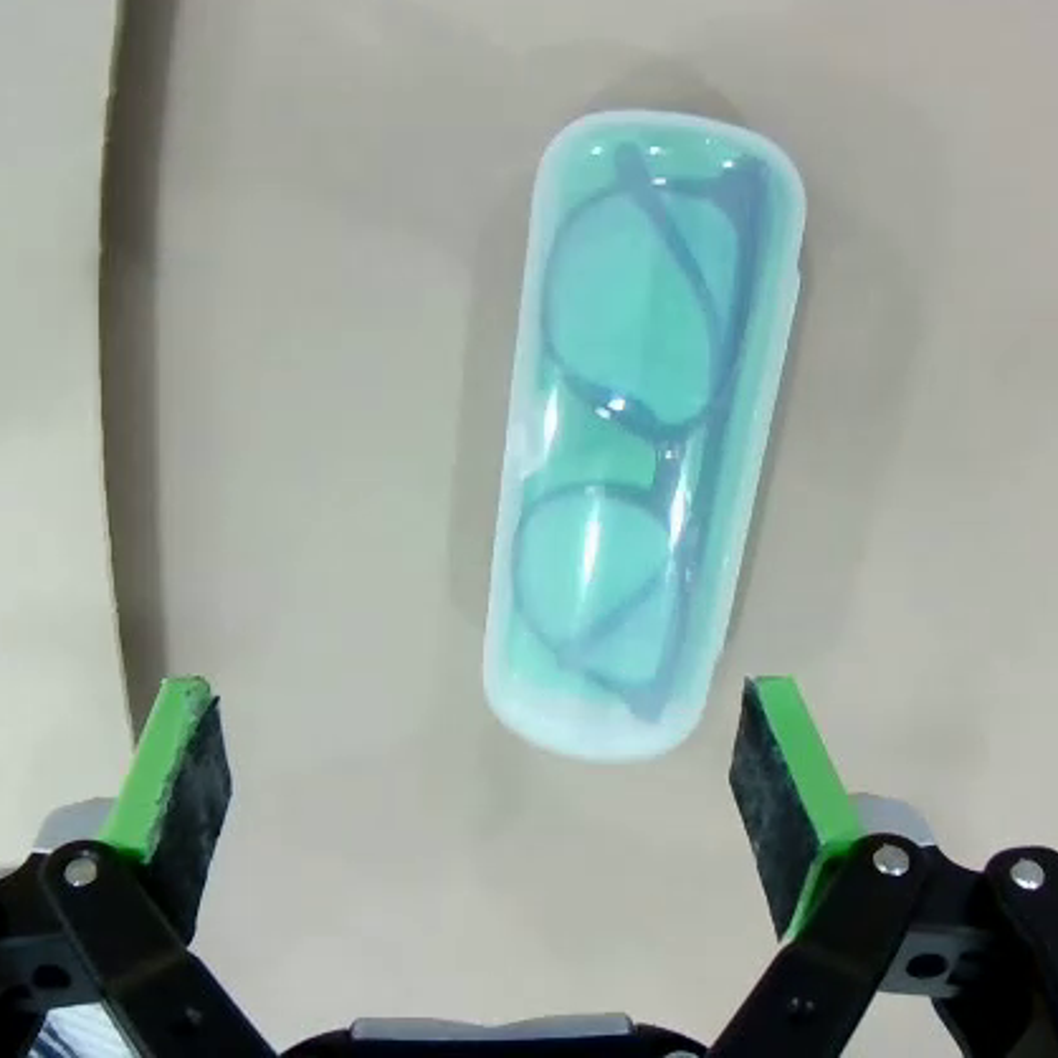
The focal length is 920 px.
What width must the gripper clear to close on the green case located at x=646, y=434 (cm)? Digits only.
6.3

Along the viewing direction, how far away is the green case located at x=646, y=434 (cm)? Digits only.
20.9

